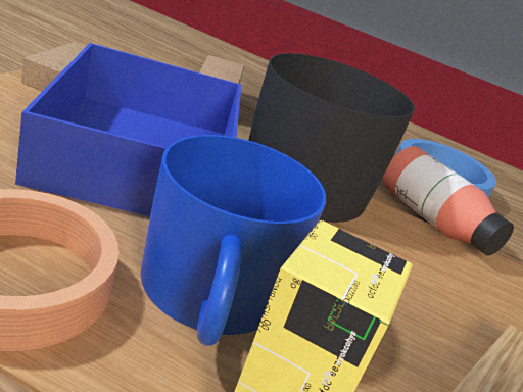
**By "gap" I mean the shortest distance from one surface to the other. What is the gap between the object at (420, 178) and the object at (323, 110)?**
~15 mm.

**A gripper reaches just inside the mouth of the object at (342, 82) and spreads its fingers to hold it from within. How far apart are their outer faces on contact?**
~109 mm.

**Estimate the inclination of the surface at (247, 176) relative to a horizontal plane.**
~89 deg.

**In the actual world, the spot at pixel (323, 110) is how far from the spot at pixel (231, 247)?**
~160 mm.

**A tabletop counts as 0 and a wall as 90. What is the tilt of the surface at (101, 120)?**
~0 deg.

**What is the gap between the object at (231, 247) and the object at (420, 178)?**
~159 mm.

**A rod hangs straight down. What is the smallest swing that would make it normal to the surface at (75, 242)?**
~90 deg.

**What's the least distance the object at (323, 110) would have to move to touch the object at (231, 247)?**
~63 mm.

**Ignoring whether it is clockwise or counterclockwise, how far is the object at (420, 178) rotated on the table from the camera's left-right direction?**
~56 deg.

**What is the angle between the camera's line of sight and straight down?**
~62 deg.

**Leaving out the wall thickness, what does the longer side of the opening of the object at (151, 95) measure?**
~146 mm.

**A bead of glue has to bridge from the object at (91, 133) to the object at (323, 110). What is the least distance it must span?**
~12 mm.

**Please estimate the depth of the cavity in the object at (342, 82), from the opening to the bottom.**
~86 mm.

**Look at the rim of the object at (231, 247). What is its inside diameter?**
~82 mm.

